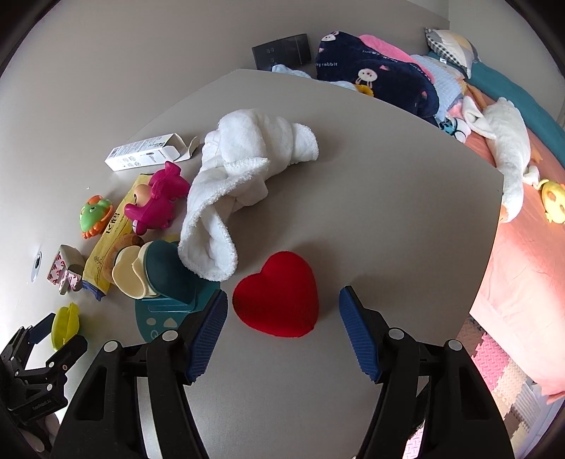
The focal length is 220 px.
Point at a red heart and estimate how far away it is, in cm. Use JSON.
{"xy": [275, 300], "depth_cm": 10.6}
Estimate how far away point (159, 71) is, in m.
0.247
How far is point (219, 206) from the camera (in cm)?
12.2
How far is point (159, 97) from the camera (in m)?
0.284
